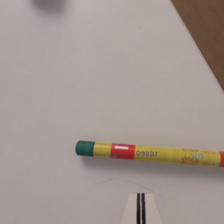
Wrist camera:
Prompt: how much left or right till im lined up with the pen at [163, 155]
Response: That's 1.4 centimeters to the right.

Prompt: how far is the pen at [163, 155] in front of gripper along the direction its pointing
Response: Close to 1.7 centimeters.

